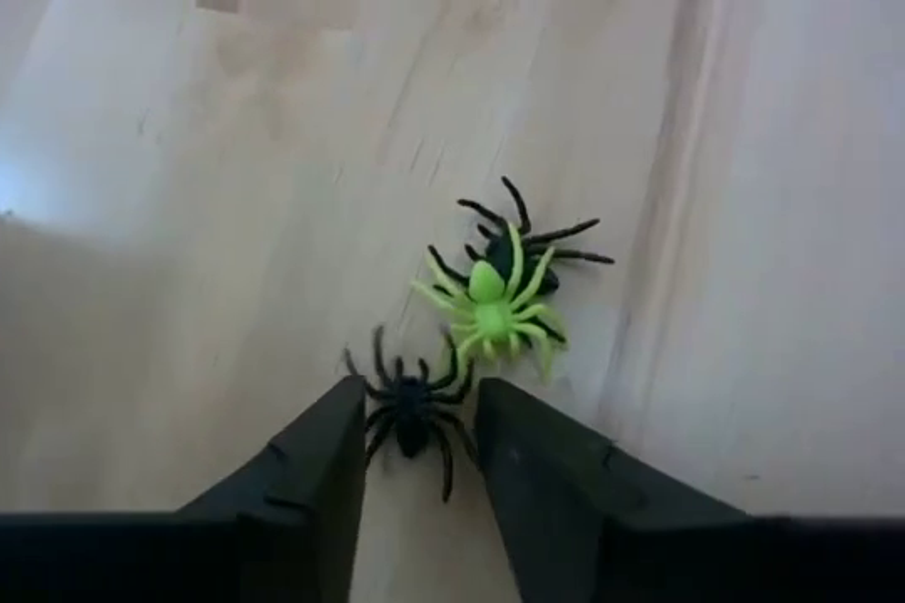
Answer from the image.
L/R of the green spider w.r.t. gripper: right
